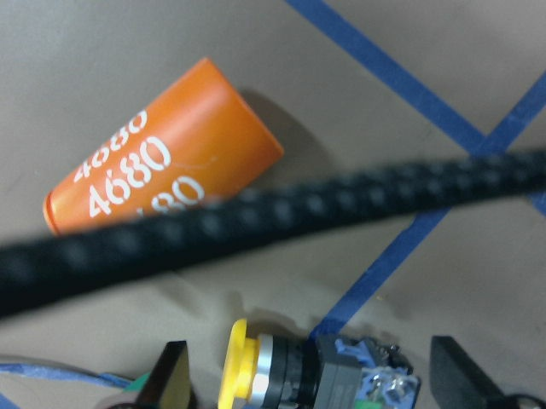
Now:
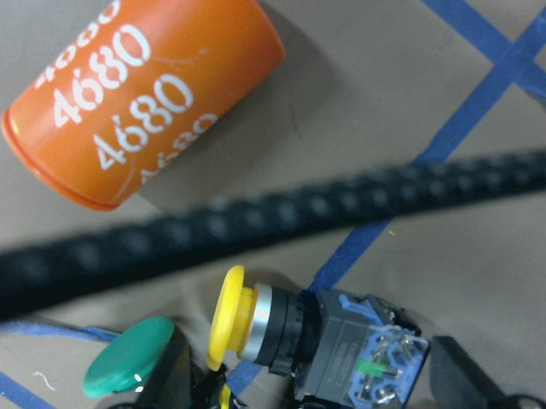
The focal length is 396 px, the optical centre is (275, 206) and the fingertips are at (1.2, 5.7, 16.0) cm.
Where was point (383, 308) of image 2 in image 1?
[378, 347]
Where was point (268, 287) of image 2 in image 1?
[269, 337]
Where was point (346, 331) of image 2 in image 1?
[342, 375]
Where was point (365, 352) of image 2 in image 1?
[361, 393]
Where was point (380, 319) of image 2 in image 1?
[374, 361]
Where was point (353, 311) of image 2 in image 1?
[347, 355]
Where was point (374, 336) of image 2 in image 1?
[367, 378]
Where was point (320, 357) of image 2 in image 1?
[320, 400]
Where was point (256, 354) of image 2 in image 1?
[262, 400]
